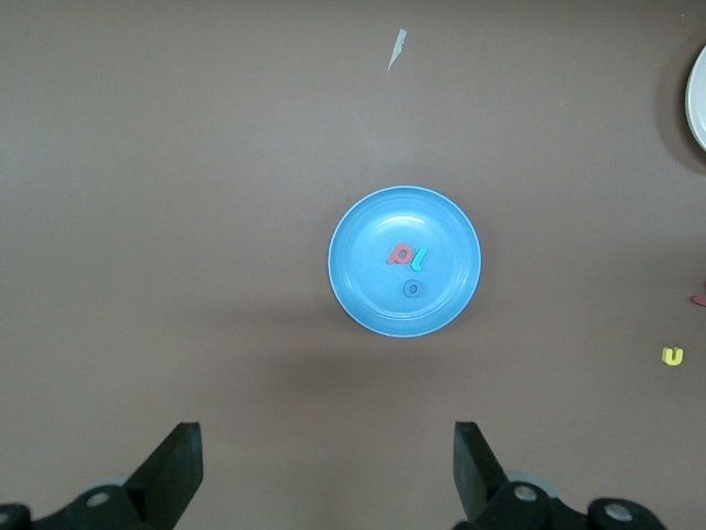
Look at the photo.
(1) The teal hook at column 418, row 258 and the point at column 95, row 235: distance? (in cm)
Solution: Roughly 43.5 cm in a straight line.
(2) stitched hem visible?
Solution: no
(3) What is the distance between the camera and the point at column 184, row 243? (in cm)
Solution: 57.4 cm.
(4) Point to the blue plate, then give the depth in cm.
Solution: column 364, row 297, 57.4 cm
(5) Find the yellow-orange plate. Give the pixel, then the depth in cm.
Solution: I'd need a view that shows the yellow-orange plate, and this one doesn't.
